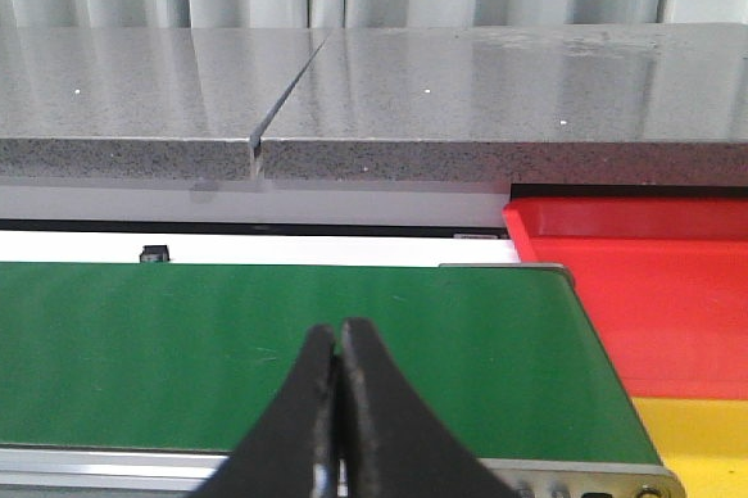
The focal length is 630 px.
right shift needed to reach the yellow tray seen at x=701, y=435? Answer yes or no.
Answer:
Yes
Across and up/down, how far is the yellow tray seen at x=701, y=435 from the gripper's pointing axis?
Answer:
185 millimetres to the right, 159 millimetres down
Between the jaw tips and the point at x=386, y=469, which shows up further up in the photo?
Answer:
The jaw tips
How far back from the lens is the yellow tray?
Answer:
329 millimetres
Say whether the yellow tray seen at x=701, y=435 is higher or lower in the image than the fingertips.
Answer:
Lower
